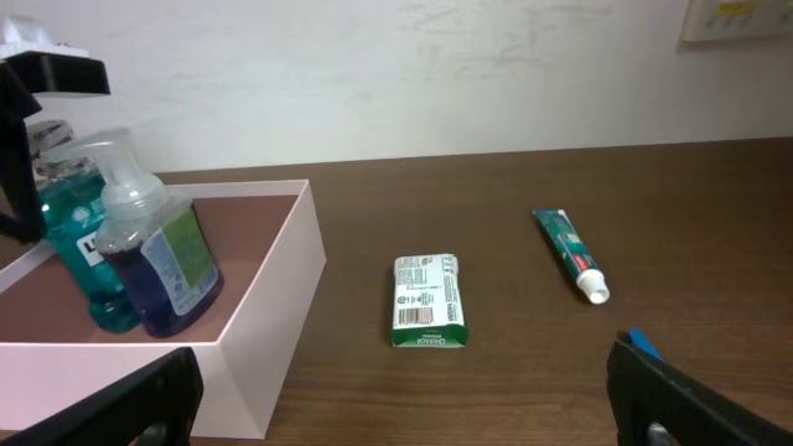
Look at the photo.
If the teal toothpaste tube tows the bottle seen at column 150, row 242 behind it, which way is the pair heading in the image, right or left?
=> right
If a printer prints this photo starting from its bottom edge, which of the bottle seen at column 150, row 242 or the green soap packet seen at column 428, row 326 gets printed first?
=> the green soap packet
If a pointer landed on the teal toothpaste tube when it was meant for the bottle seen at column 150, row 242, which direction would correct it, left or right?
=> left
